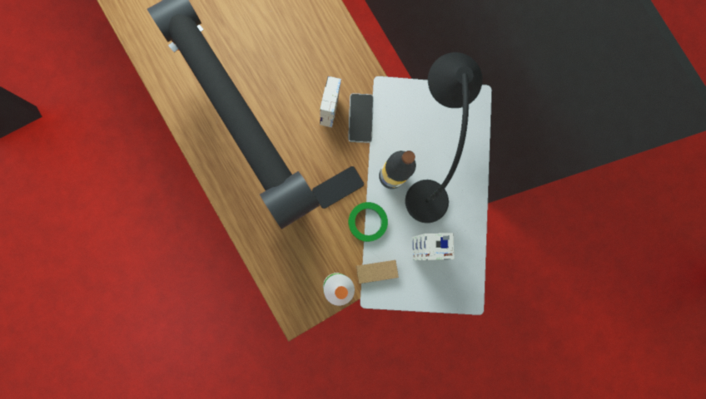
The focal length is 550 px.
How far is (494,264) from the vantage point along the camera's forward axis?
2.481 meters

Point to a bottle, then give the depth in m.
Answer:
[338, 288], 1.246 m

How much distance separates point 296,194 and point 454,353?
5.506 feet

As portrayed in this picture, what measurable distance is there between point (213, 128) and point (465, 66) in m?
0.741

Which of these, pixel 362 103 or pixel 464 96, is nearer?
pixel 464 96

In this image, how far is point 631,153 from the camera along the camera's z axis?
135.1 cm

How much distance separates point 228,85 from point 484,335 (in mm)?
1794

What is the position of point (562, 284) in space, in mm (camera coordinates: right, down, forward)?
(954, 389, 2491)

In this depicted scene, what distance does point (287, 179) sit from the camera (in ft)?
3.336

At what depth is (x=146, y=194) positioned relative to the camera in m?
2.412

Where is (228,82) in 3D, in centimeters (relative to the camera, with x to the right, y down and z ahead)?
(-25.0, -23.5, 110.0)

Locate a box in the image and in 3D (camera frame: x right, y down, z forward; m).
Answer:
(433, 247), at (0.203, 0.121, 1.385)

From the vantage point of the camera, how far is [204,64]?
110.8cm

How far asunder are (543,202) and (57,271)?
217.6cm

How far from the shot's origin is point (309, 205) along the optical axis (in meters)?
1.013

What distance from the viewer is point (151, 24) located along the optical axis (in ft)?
5.226

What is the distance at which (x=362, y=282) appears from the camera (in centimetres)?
152.1

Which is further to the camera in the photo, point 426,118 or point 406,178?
point 426,118

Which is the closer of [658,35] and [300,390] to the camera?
[658,35]
